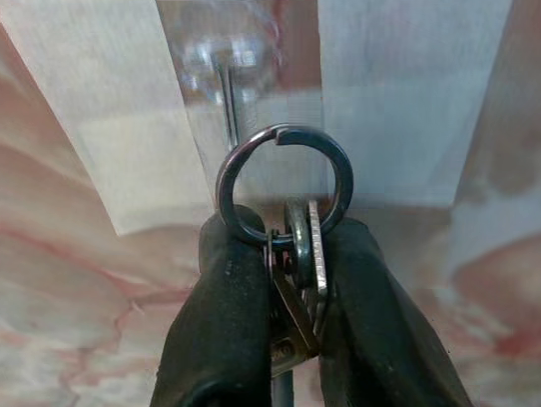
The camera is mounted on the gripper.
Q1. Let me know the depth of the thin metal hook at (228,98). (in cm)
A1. Approx. 8cm.

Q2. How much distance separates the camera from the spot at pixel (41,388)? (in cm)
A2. Approx. 29cm.

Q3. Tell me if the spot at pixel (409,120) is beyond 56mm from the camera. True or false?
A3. True.

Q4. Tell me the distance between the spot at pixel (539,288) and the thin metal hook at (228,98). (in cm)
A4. Approx. 12cm.

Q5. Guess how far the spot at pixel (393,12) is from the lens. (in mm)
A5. Approx. 70mm.

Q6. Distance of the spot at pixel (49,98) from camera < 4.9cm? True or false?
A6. False.

